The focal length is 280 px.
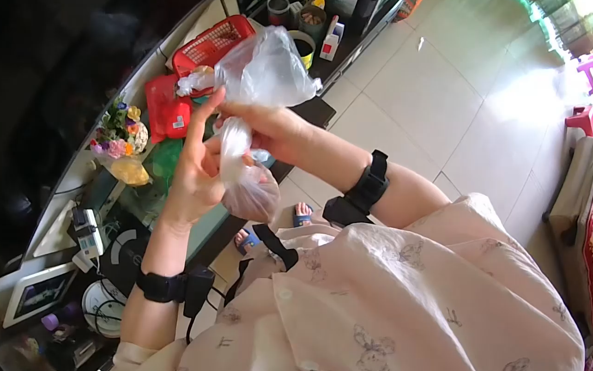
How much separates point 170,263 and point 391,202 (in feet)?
0.926

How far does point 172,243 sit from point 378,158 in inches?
11.01

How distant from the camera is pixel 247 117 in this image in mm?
347

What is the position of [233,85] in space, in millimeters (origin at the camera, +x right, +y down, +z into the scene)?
(-81, -136, 360)

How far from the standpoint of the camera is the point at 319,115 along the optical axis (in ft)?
3.470

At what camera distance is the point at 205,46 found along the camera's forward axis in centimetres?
82.5

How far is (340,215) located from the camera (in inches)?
13.89

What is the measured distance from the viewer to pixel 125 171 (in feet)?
2.486

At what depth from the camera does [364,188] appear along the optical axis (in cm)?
34.7

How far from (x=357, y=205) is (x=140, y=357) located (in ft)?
1.097

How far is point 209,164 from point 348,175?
0.567ft

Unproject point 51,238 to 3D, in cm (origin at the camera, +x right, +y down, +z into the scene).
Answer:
(-93.2, 19.2, 77.3)

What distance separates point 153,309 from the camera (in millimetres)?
290

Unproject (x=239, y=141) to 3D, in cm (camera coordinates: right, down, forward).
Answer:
(-6.6, -5.2, 32.9)

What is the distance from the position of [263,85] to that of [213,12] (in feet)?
2.302

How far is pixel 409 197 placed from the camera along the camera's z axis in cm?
32.2

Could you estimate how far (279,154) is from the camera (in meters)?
0.385
